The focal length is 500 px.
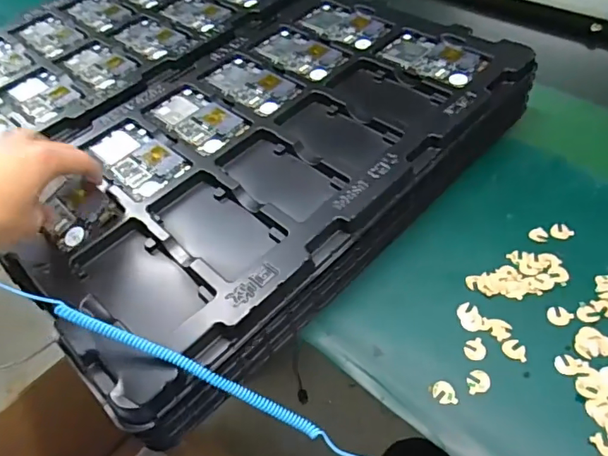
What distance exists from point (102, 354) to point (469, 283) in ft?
1.067

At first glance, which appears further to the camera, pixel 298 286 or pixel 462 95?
pixel 462 95

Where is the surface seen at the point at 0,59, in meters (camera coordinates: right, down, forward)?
(-0.427, -0.237, 0.702)

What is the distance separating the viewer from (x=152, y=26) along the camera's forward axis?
71.7 cm

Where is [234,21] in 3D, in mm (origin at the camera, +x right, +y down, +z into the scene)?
(-97, -288, 695)

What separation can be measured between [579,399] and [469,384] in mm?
83

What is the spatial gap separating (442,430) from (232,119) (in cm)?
37.5

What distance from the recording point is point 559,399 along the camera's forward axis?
39.6 cm

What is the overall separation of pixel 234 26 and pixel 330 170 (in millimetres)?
319

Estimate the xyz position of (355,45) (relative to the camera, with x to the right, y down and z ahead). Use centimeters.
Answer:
(6.5, -23.1, 63.0)

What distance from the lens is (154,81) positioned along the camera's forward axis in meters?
0.616

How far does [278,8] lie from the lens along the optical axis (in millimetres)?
702

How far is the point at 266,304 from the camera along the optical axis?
0.404m

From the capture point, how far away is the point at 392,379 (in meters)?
0.419

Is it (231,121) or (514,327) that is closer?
(514,327)

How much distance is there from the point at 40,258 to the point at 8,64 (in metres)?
0.396

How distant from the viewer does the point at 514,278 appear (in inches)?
18.36

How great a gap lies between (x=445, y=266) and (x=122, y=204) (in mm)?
320

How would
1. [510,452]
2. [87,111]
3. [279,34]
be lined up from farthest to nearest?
1. [279,34]
2. [87,111]
3. [510,452]

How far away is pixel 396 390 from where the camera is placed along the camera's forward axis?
413mm

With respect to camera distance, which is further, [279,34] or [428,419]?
[279,34]

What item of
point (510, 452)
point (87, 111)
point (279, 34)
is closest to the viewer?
point (510, 452)

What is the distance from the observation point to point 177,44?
668mm
